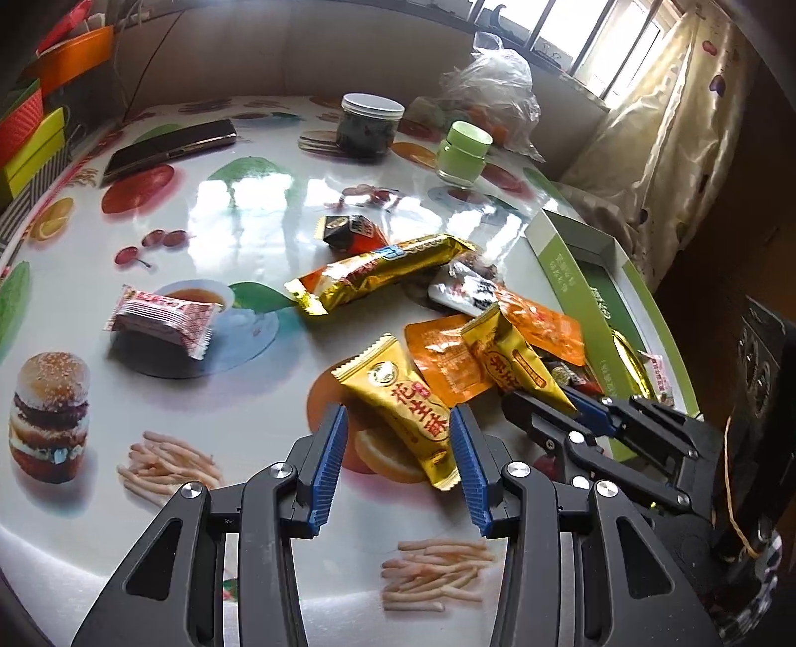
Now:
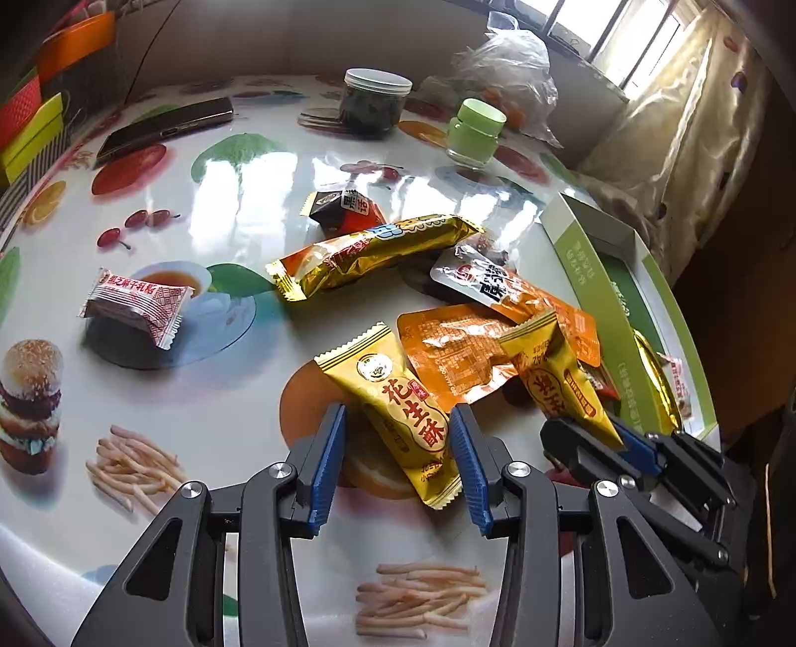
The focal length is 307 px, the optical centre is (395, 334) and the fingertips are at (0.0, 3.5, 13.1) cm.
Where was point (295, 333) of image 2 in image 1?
[315, 343]
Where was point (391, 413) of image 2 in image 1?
[399, 412]
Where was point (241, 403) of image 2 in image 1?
[269, 407]
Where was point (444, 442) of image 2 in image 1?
[447, 433]
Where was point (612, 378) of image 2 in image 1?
[596, 375]
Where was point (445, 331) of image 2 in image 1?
[444, 338]
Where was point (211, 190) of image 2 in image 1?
[224, 212]
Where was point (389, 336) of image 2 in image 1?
[395, 345]
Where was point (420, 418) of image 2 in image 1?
[424, 414]
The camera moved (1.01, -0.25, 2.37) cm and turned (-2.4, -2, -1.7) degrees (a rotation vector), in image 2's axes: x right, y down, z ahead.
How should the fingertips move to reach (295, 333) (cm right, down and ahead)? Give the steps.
Same point in image 1: (315, 343)
Lens distortion: too large to triangulate
Depth by eye ≈ 14.1 cm
Right of the camera ≈ -4.8 cm
Down from the camera ≈ -0.1 cm
Offset = (right, down, depth) - fingertips = (-4.8, -0.1, 14.1) - (0.0, 3.5, 13.1) = (-4.8, -3.6, 1.0) cm
Is that point where the fingertips would close? no
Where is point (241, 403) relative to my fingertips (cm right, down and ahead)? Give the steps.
Same point in image 1: (269, 407)
Lens distortion: too large to triangulate
Depth by eye ≈ 11.8 cm
Right of the camera ≈ -6.7 cm
Down from the camera ≈ 3.0 cm
Offset = (right, down, depth) - fingertips = (-6.7, 3.0, 11.8) - (0.0, 3.5, 13.1) = (-6.7, -0.5, -1.3) cm
Is that point where the fingertips would close? no
